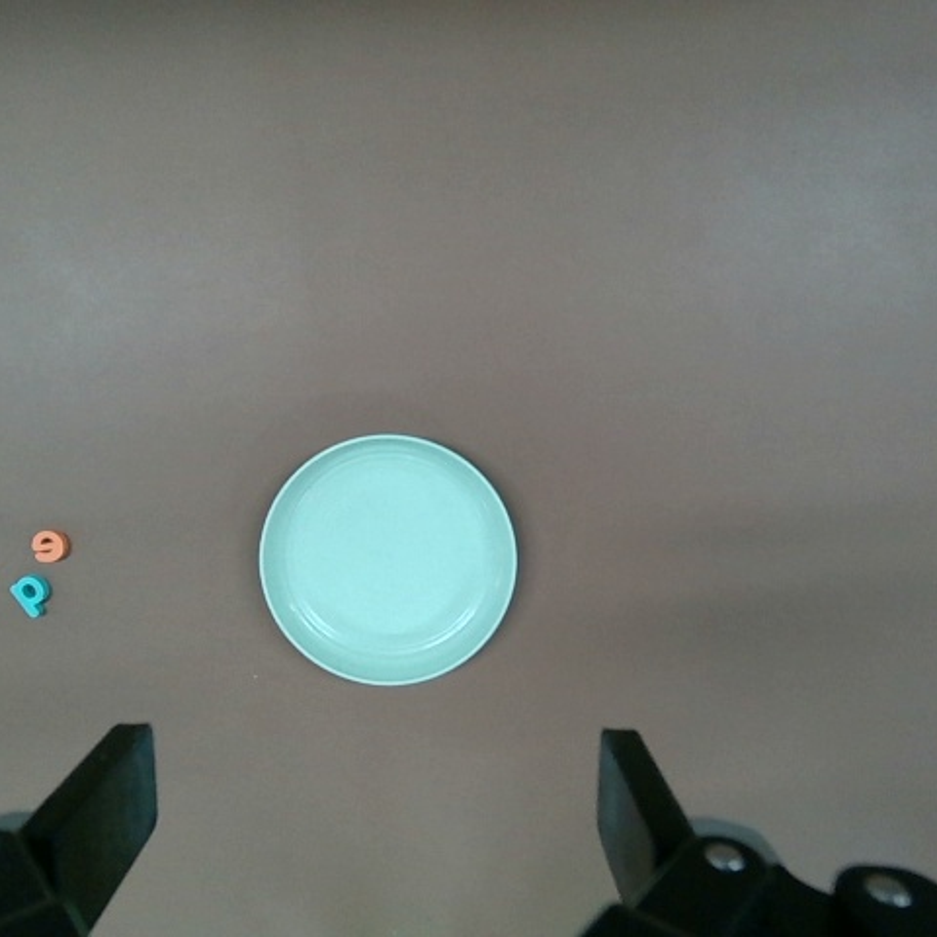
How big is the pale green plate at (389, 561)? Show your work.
Physical size ~ 20.1 cm
Edge pixels: (258, 561), (518, 561)
Apparent size = 518 - 258 = 260 px
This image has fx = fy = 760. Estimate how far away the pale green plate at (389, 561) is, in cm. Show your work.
Distance from the camera = focal length * physical size / apparent size = 760 * 20.1 / 260 = 58.8 cm
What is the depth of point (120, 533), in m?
0.607
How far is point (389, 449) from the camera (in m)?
0.582
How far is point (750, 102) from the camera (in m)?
0.558
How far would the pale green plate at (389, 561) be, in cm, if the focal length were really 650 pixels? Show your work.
Distance from the camera = focal length * physical size / apparent size = 650 * 20.1 / 260 = 50.3 cm
